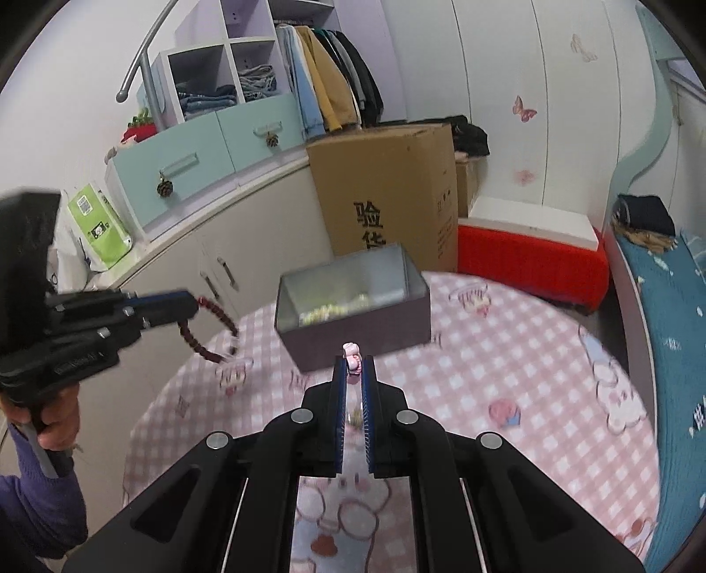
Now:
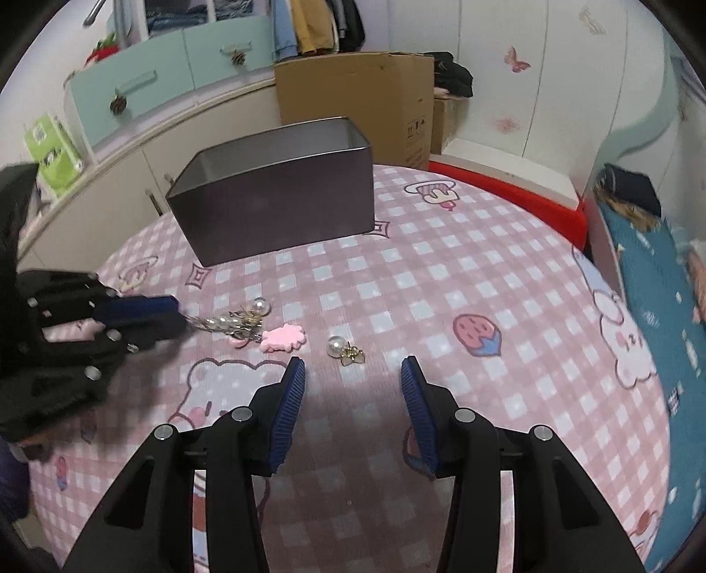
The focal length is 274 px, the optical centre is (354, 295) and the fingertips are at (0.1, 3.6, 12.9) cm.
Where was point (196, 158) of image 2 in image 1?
[281, 284]
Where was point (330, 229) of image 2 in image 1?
[399, 343]
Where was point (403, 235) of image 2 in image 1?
[452, 344]
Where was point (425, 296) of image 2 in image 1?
[470, 391]
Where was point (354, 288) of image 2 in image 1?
[423, 391]
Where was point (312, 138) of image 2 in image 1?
[374, 264]
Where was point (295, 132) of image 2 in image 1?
[360, 261]
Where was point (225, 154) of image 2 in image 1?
[304, 282]
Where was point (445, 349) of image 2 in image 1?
[483, 426]
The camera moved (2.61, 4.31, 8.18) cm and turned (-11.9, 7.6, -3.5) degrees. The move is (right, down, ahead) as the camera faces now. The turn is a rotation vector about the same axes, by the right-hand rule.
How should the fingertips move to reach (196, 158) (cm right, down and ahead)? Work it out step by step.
In image 1: (281, 284)
Lens distortion: too large to triangulate
Depth ≈ 19.1 cm
Right of the camera ≈ -14.1 cm
Down from the camera ≈ -12.2 cm
From the fingertips = (right, down, depth) − fingertips = (-14.1, -12.2, 19.1) − (0.1, 3.6, 12.9) = (-14.2, -15.8, 6.2) cm
Would the fingertips close on that exact spot? no
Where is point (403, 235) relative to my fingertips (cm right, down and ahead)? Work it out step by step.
In image 1: (452, 344)
Lens distortion: too large to triangulate
Depth ≈ 20.0 cm
Right of the camera ≈ 3.7 cm
Down from the camera ≈ -4.5 cm
From the fingertips = (right, down, depth) − fingertips = (3.7, -4.5, 20.0) − (0.1, 3.6, 12.9) = (3.6, -8.1, 7.1) cm
Would the fingertips close on that exact spot? no
